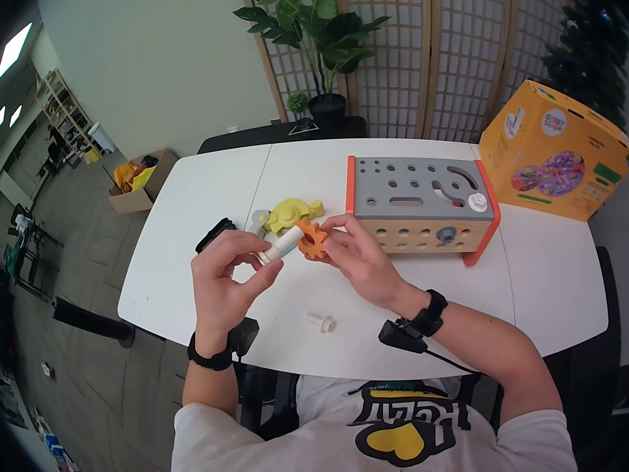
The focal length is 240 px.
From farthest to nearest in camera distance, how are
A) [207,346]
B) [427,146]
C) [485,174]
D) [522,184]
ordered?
[427,146] > [522,184] > [485,174] > [207,346]

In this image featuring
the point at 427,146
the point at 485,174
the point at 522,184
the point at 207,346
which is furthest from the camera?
the point at 427,146

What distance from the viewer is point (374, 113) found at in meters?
1.180

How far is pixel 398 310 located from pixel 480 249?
0.218m

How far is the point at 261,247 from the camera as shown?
0.260 meters

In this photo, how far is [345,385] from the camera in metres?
0.403

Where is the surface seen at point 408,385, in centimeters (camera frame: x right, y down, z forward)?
(17.3, 28.3, 36.6)

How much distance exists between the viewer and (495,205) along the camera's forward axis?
29.7cm

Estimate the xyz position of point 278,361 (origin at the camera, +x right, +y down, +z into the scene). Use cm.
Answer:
(-7.1, 24.5, 42.3)

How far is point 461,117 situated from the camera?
1066 millimetres

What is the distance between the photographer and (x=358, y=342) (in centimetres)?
40.7

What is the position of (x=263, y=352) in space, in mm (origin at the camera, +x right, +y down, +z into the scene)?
(-102, 231, 433)

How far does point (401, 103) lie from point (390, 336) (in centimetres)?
120.0

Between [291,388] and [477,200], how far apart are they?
2.064 feet

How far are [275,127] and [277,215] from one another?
105.9cm

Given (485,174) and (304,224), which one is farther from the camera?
(485,174)

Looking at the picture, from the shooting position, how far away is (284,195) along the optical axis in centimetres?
60.6

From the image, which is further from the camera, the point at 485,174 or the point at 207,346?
the point at 485,174

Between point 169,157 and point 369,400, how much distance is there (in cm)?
197.0

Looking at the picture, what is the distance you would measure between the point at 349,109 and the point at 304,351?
1.195m

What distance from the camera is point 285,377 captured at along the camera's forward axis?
59.0cm

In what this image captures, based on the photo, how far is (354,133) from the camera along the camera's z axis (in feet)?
3.908

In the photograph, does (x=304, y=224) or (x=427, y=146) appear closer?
(x=304, y=224)
